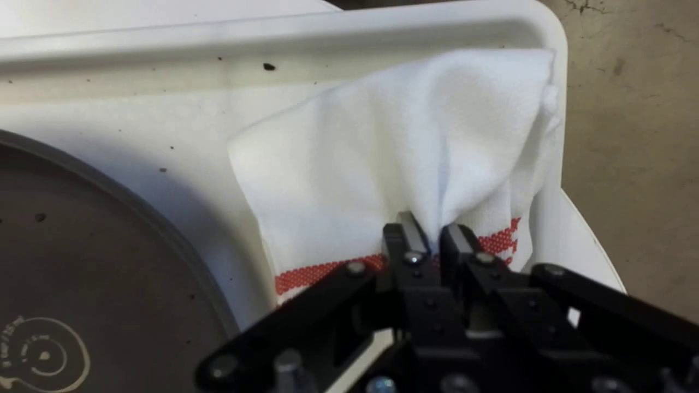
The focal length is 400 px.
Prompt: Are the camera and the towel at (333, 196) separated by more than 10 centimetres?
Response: yes

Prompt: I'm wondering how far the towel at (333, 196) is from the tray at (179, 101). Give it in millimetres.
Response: 132

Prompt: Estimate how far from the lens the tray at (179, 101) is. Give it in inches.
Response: 9.6

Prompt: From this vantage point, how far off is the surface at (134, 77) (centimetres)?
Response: 24.0

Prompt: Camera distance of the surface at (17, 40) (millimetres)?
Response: 216

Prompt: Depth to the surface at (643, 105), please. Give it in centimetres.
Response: 90.8

